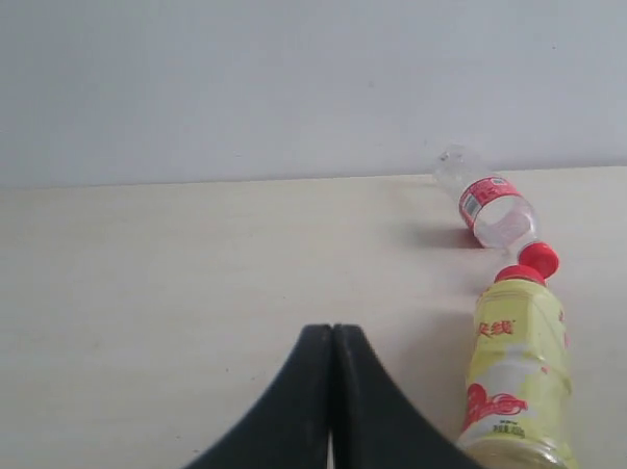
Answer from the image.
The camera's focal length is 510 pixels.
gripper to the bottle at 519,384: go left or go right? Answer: That's right.
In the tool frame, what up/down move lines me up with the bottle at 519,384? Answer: The gripper should go 11.7 cm down.
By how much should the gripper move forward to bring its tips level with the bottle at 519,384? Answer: It's 14.6 cm.
